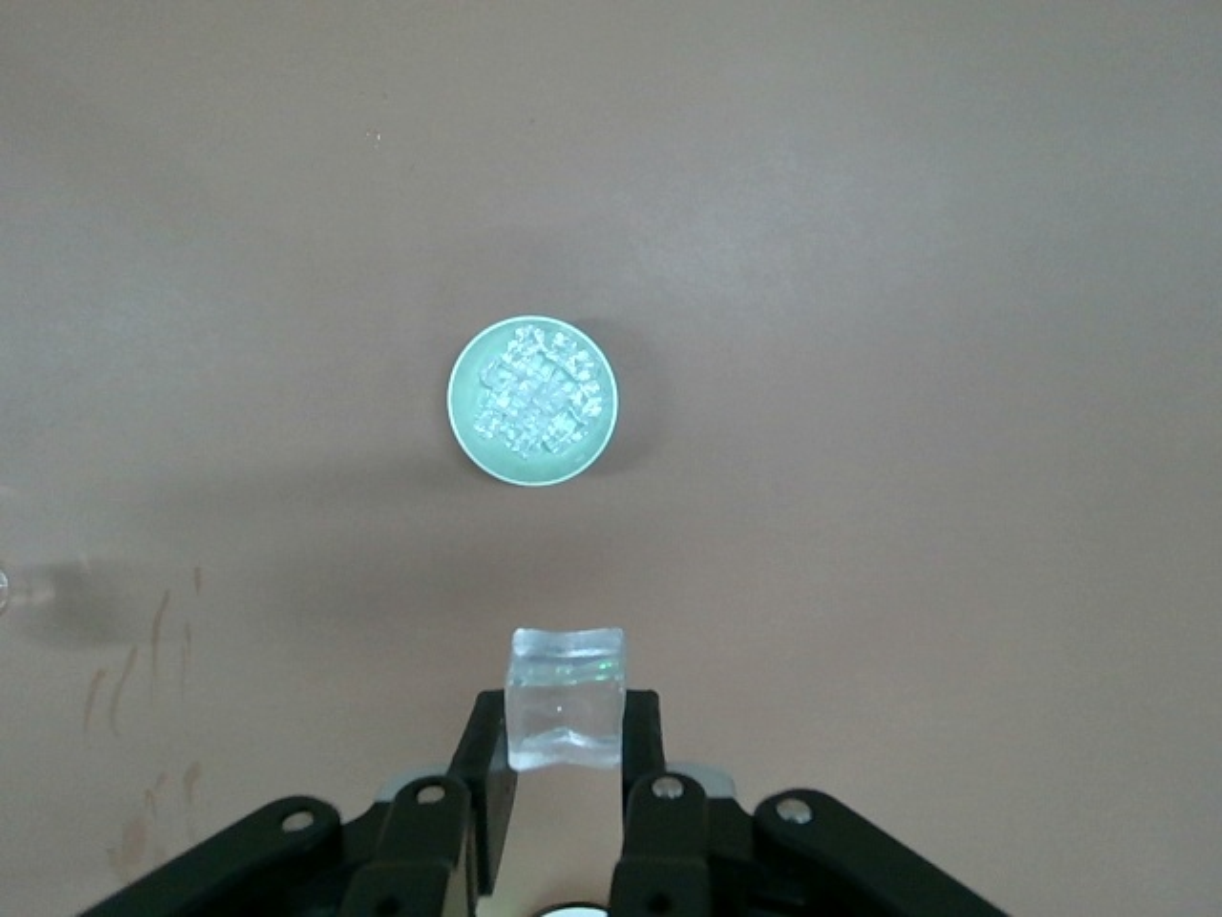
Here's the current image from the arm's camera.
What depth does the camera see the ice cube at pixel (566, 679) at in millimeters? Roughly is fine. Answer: 151
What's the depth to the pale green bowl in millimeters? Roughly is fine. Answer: 610
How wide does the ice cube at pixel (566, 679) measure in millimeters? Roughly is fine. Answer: 23
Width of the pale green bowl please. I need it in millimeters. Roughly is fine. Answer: 134
